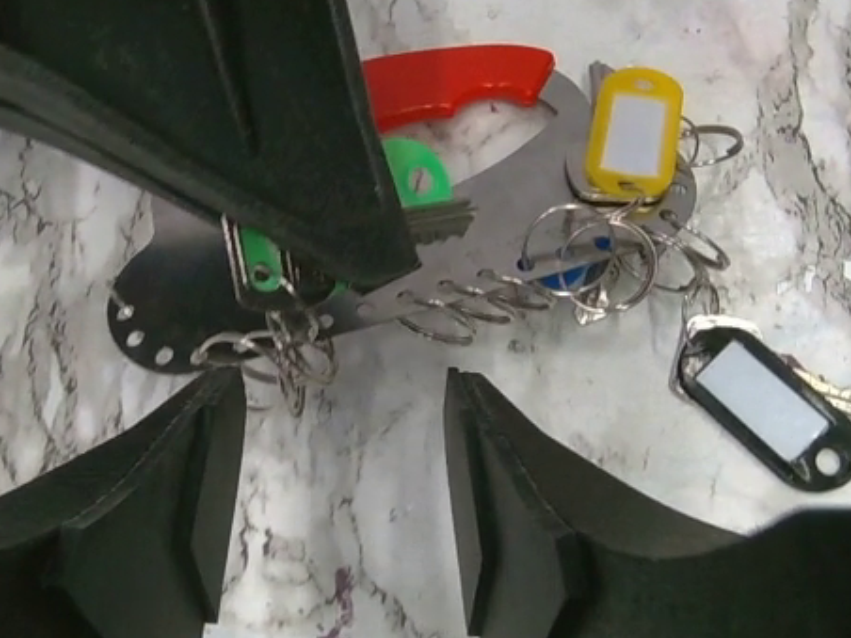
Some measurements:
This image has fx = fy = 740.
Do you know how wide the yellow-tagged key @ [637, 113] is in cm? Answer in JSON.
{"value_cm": 2.1}

